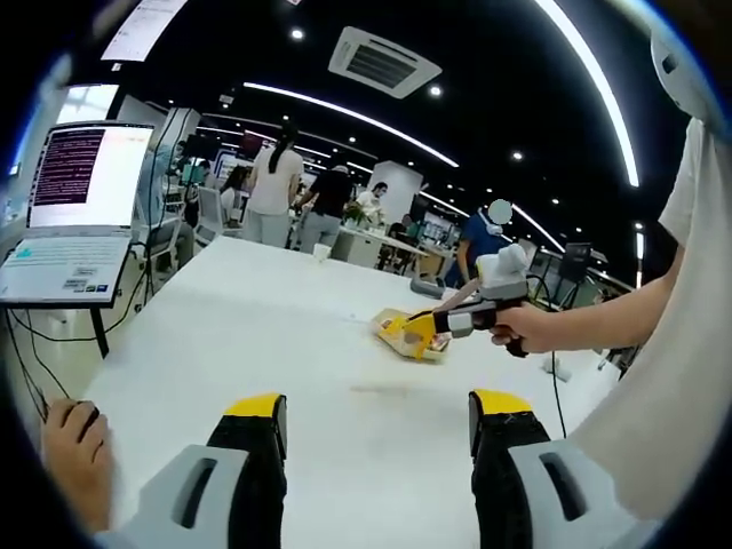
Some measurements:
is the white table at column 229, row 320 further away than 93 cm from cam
No.
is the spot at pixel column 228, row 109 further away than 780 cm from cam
No.
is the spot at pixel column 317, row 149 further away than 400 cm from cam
Yes.
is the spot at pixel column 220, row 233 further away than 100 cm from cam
Yes.
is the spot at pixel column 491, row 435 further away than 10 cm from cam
No.
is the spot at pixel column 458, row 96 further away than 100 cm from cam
Yes.
